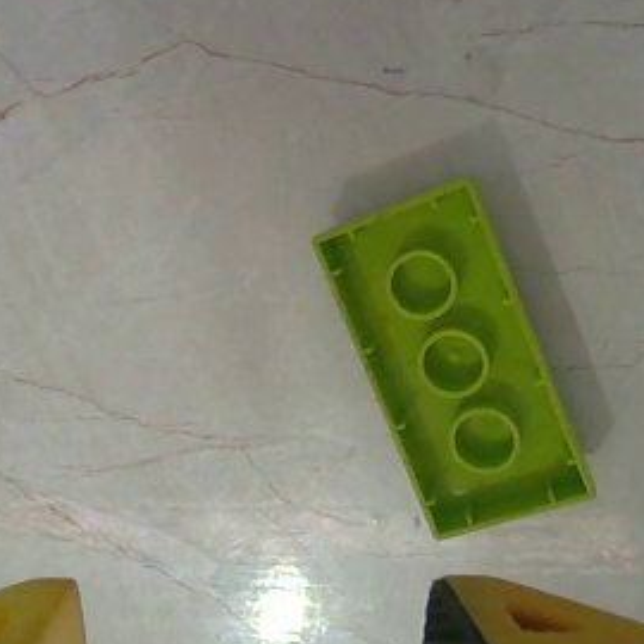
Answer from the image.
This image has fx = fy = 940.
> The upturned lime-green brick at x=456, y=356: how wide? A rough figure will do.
It measures about 3 centimeters.
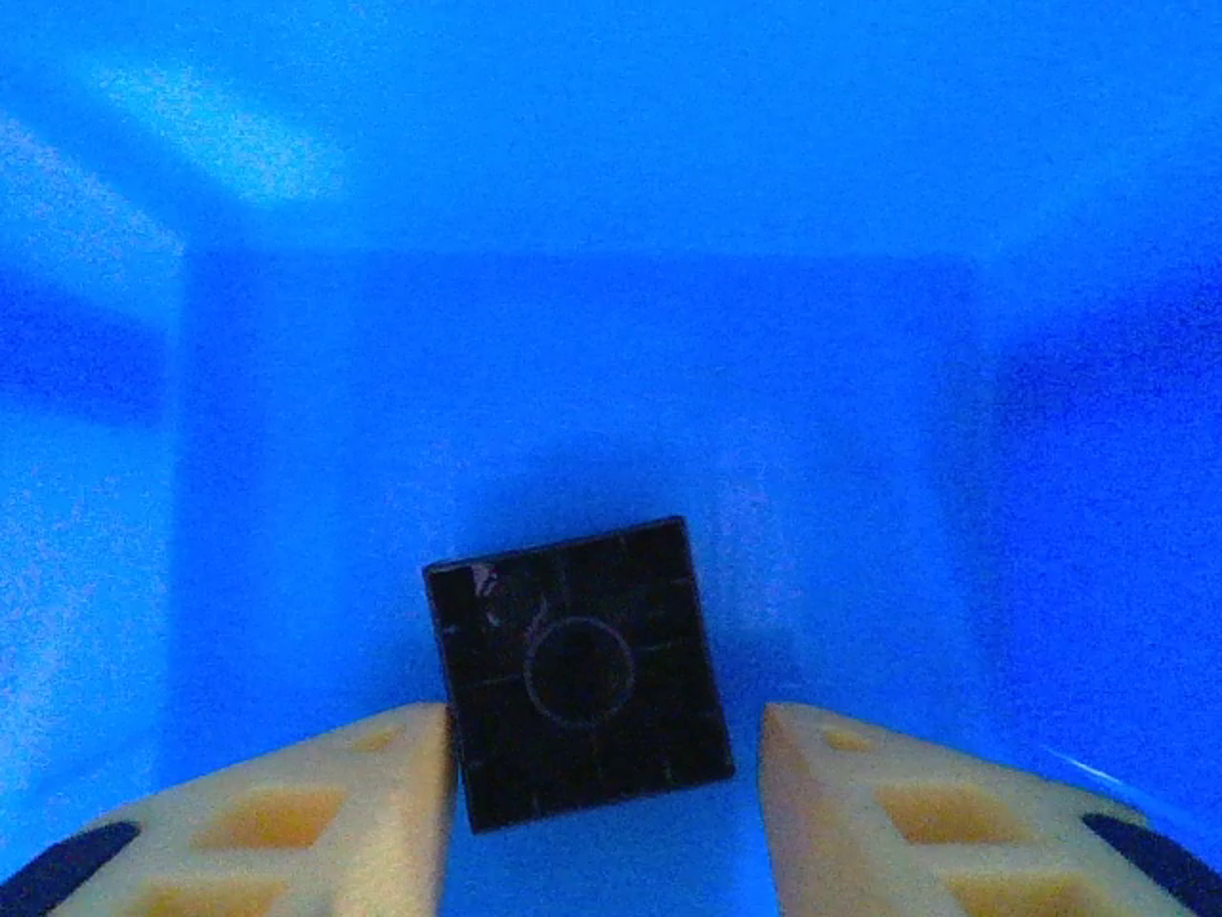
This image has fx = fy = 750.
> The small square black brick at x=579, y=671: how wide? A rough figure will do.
It measures about 3 centimeters.
